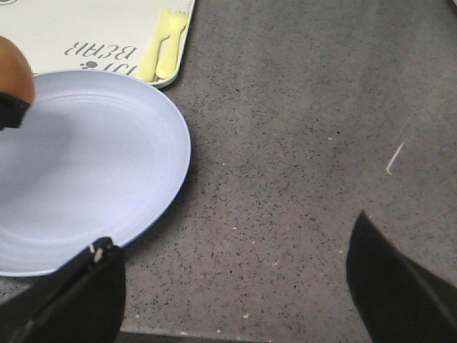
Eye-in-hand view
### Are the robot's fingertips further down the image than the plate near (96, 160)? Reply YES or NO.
YES

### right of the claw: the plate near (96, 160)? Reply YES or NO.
NO

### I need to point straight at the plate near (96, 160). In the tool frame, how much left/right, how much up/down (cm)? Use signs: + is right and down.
(-13.0, 4.6)

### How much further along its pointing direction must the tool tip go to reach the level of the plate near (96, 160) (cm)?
22.1

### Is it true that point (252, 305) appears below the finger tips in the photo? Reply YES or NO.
YES

